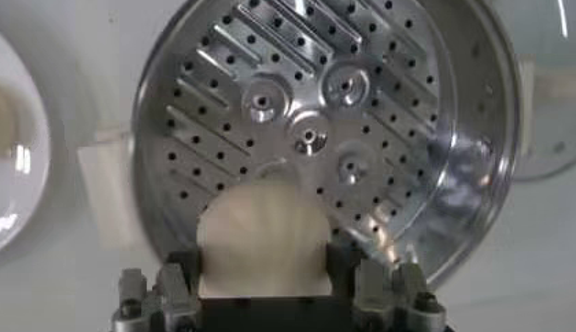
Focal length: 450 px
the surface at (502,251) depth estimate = 71 centimeters
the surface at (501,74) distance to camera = 35 centimeters
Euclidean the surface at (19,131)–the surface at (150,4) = 19 centimeters
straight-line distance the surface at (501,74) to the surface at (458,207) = 12 centimeters
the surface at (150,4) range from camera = 46 centimeters
